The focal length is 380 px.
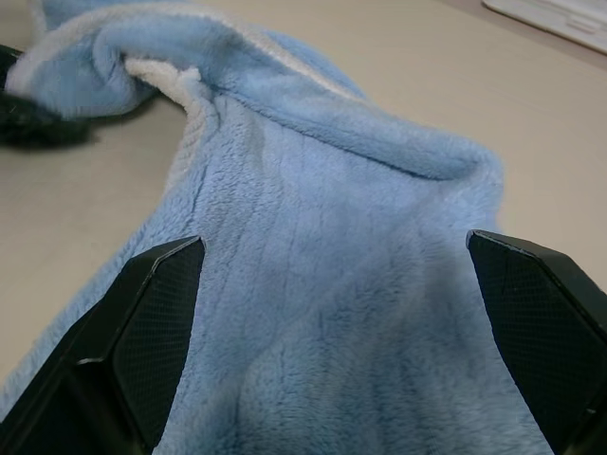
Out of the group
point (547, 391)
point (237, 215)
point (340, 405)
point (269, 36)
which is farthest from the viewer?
point (269, 36)

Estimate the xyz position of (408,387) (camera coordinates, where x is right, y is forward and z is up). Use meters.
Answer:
(0.031, 0.105, -0.045)

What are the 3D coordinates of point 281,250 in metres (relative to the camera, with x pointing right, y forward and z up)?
(-0.007, 0.147, -0.009)

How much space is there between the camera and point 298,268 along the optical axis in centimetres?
14.2

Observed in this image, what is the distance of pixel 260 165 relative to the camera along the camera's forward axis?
6.91 inches

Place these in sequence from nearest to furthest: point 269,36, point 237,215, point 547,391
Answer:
point 547,391, point 237,215, point 269,36

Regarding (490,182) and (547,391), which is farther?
(490,182)

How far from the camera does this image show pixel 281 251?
5.77 inches

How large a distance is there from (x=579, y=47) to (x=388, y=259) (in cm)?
34.5

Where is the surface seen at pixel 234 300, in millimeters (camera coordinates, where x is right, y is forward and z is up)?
(-22, 129, -25)

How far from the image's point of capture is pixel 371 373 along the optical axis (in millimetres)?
108

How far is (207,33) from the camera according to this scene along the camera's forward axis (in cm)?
18.1

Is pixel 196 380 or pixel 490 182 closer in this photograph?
pixel 196 380

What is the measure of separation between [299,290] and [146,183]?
0.087 m

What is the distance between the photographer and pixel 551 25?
0.351 meters

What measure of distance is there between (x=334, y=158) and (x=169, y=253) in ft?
0.408

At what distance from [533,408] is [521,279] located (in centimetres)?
2.6

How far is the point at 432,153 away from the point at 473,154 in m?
0.018

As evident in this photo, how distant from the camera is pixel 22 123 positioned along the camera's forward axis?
0.176 metres

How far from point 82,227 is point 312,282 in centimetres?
9.7

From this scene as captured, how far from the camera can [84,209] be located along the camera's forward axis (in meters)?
0.158

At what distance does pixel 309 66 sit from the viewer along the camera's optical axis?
0.202 m
